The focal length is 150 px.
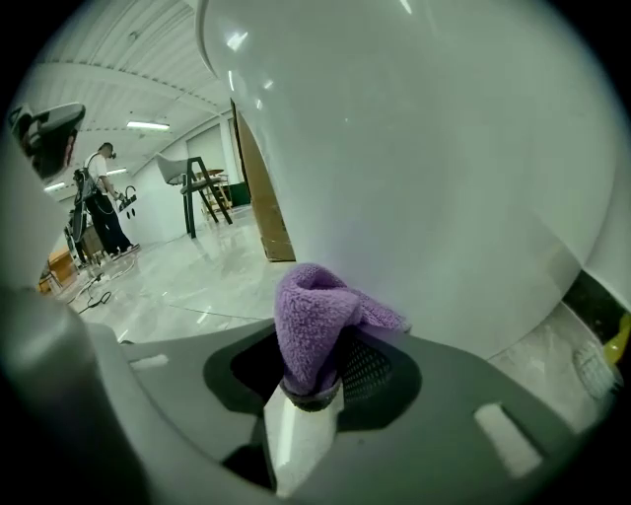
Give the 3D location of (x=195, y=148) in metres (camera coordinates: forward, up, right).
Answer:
(3.289, 3.029, -3.639)

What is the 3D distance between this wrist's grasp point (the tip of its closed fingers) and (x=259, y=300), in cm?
27.4

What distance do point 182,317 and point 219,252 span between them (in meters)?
0.416

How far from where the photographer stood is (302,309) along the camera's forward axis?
0.219ft

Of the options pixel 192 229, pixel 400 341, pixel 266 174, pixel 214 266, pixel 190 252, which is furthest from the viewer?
pixel 192 229

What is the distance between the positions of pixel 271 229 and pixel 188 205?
1.094m

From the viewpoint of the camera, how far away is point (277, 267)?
1.519 feet

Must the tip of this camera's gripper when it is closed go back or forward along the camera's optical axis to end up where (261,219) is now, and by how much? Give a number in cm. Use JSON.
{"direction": "forward", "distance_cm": 32.8}

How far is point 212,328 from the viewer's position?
261mm

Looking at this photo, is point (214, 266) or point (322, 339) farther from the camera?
point (214, 266)

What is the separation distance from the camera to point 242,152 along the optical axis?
1.171ft

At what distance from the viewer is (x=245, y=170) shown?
1.240 feet

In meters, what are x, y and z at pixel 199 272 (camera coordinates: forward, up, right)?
(0.495, -0.097, -0.454)

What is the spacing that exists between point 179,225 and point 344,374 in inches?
82.55

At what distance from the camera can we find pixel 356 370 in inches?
2.77

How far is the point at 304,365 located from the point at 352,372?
32 mm

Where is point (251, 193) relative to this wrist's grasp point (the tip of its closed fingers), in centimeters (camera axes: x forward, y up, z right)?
(30.0, 21.3, -18.0)

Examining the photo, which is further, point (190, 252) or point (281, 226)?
point (190, 252)

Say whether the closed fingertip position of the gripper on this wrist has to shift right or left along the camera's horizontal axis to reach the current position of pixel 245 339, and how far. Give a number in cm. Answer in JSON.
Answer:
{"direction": "left", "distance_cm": 2.6}

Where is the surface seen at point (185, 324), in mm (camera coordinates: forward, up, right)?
(271, -185, -316)

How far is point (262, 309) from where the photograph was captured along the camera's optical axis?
12.18 inches

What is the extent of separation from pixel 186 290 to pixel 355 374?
0.559 meters

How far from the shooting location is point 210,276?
463 millimetres

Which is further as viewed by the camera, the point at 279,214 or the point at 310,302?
the point at 279,214

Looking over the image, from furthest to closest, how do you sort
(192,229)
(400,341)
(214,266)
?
(192,229), (214,266), (400,341)

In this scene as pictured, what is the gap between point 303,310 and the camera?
0.067 m

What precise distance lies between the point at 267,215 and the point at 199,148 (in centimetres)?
530.9
